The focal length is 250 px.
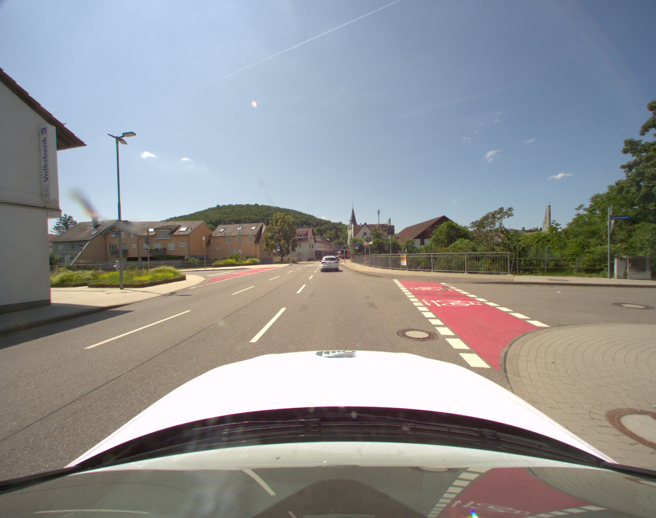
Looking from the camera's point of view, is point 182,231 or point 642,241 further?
point 182,231

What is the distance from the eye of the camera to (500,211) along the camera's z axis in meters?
15.6

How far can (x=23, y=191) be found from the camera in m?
7.99

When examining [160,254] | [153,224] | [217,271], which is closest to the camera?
[217,271]

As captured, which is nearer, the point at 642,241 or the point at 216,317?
the point at 216,317

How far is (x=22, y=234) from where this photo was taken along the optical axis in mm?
7885

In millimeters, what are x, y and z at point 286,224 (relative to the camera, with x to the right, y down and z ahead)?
(-9935, -6947, 53047)

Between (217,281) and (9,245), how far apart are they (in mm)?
9492

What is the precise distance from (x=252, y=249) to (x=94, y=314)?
48.6m

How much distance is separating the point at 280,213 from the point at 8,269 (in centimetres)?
4751

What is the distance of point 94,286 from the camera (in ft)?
48.2

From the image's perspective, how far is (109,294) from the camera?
37.4 ft

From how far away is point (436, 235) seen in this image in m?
43.8

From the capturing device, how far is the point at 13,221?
770cm

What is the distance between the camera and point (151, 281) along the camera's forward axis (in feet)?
47.2

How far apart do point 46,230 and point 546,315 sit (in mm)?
15482

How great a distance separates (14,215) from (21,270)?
5.70 ft

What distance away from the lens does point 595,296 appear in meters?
8.49

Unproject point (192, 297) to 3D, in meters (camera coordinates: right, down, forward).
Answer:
(-5.85, 1.65, 10.25)

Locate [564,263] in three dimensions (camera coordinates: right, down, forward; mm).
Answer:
(12855, 310, 13604)

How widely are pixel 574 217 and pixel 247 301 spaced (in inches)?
1687

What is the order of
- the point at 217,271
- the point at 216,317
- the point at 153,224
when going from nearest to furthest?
the point at 216,317 < the point at 217,271 < the point at 153,224

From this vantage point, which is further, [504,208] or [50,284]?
[504,208]
